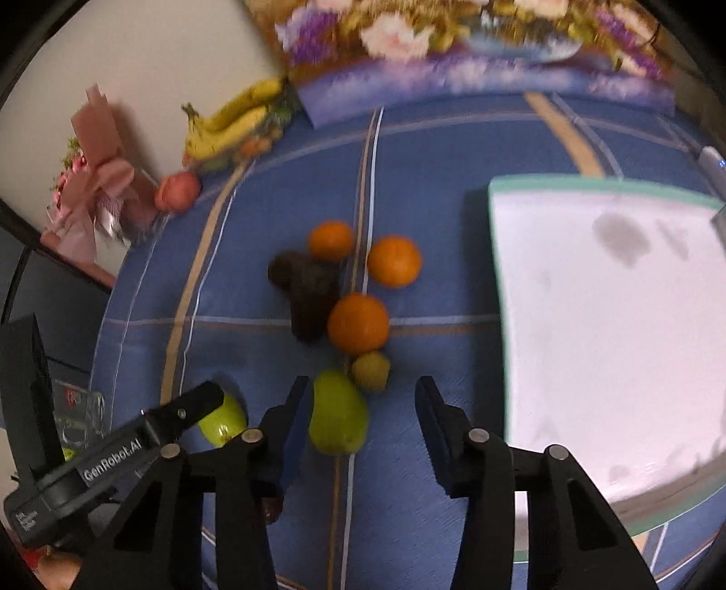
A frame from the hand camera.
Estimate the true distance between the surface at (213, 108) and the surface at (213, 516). 596 millimeters
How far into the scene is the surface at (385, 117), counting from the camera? 286 millimeters
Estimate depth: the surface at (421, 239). 202 millimeters
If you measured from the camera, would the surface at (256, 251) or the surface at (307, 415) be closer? The surface at (307, 415)
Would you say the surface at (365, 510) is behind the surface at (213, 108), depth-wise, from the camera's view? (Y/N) N
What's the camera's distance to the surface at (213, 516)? 177 millimeters
